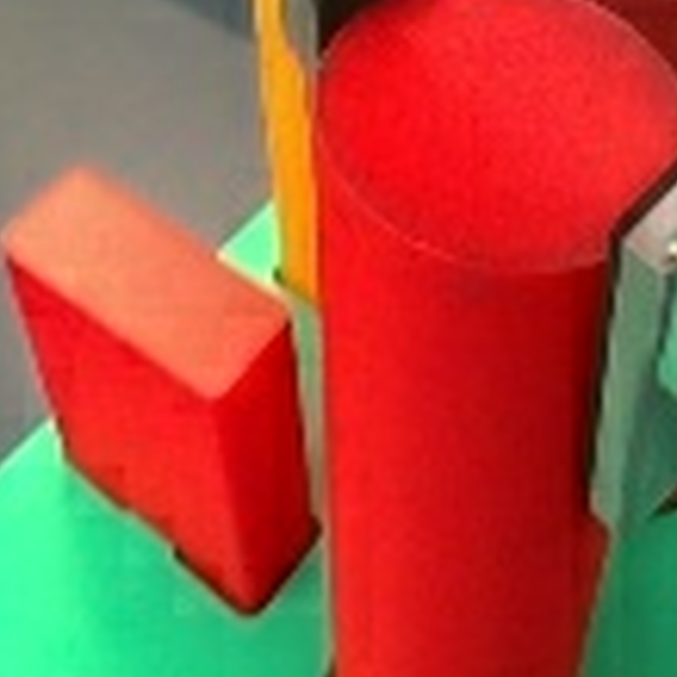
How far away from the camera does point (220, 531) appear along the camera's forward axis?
211 mm

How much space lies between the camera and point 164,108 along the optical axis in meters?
0.423

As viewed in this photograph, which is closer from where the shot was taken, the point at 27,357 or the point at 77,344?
the point at 77,344

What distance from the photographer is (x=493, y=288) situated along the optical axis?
0.116 metres

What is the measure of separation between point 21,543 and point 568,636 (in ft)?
0.443

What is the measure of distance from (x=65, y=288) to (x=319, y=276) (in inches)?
3.30

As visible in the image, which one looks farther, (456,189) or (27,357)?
(27,357)

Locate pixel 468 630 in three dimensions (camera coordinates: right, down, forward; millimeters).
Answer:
(21, 35, 153)

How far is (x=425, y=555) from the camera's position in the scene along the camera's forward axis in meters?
0.146

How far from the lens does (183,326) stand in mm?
198

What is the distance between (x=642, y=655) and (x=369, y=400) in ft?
0.347

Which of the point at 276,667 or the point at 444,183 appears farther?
the point at 276,667

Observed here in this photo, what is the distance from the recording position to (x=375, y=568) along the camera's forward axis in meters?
0.155

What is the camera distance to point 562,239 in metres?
0.117

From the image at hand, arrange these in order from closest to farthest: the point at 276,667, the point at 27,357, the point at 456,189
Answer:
the point at 456,189
the point at 276,667
the point at 27,357

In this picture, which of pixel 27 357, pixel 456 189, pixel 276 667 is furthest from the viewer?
pixel 27 357

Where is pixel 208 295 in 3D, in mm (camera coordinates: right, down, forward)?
(-26, -6, 203)

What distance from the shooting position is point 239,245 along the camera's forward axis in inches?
11.52

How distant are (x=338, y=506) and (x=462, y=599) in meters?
0.024

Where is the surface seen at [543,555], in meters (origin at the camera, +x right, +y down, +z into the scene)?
(0.031, 0.025, 0.145)

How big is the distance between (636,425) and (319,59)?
0.064 metres

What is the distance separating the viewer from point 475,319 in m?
0.119
